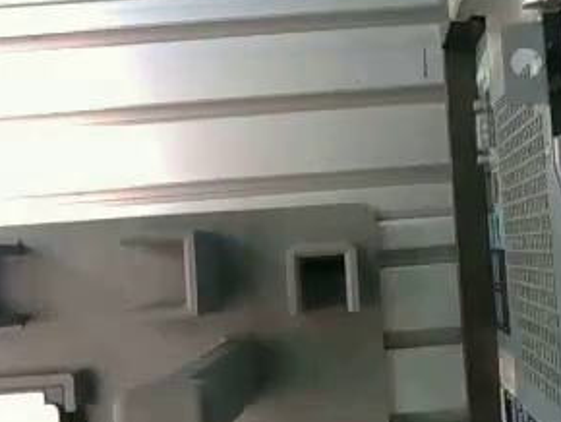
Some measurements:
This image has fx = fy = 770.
* **the spot at 14,148-the spot at 558,407 closer to camera:** the spot at 558,407
* **camera-to-spot at 283,364 distance:** 368mm
* **distance camera to the spot at 74,318:** 380mm
* **camera depth of the spot at 318,196:** 375mm
* **the spot at 165,97 z-depth:** 386mm
* **the spot at 103,285 distance from viewpoint:** 379mm
